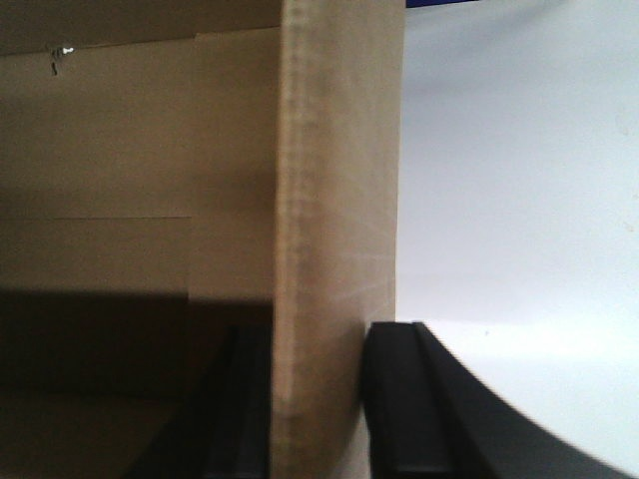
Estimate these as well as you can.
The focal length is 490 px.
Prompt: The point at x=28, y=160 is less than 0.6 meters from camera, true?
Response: yep

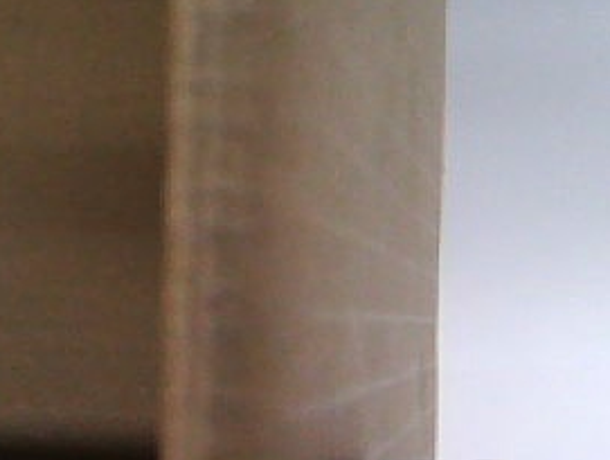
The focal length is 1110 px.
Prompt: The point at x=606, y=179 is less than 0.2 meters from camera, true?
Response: nope

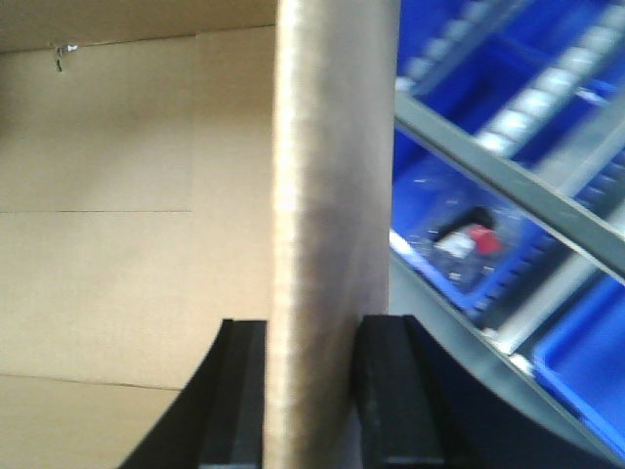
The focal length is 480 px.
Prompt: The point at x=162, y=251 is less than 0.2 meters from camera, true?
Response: nope

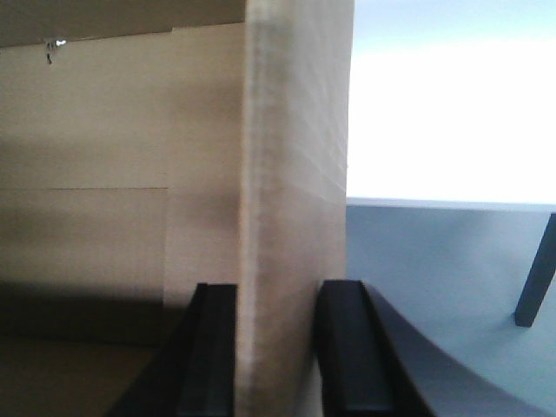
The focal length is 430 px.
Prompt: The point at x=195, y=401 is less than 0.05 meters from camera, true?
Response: nope

